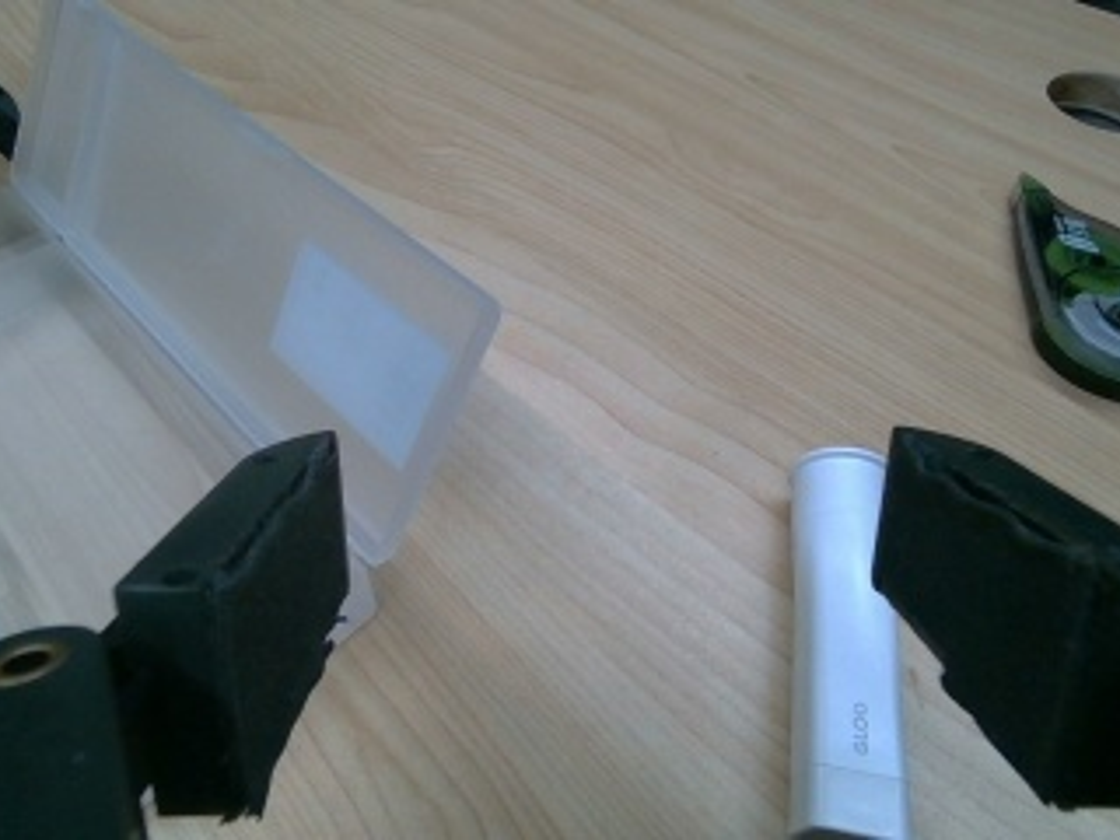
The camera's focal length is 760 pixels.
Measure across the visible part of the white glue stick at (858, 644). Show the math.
Real size ≈ 2.2 cm
Opposite edges: (796, 644), (897, 644)
Size in pixels = 897 − 796 = 101 px
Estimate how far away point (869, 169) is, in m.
0.304
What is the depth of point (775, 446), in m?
0.222
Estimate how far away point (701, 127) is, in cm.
32.0
